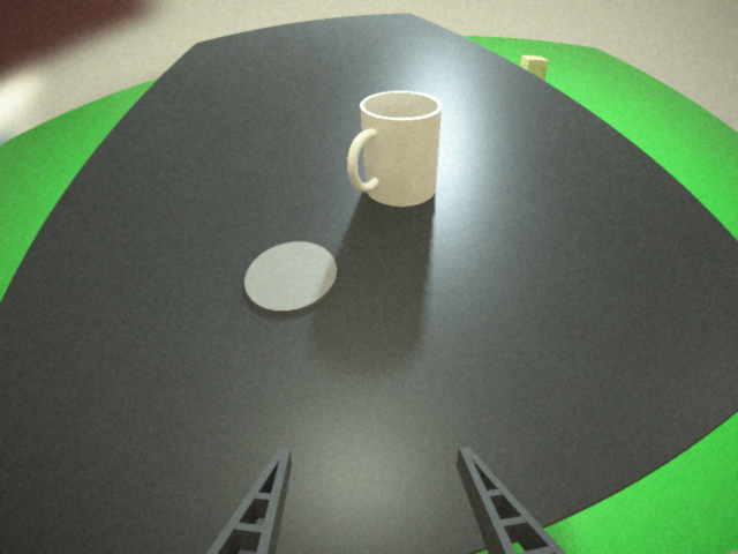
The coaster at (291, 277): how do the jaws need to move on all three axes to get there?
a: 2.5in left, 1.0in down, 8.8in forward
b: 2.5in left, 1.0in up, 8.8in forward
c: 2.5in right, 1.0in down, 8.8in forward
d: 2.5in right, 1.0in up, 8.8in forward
b
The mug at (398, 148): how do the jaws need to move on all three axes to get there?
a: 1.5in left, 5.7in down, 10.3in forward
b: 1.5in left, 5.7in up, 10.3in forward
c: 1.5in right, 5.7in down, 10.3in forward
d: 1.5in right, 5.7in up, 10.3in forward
d
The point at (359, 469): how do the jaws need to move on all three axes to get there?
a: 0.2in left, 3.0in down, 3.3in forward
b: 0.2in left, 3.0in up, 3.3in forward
a
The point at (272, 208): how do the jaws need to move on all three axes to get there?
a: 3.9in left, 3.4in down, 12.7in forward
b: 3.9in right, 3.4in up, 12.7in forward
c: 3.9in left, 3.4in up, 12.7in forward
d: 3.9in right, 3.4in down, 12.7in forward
c
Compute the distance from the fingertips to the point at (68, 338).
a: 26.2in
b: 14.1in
b
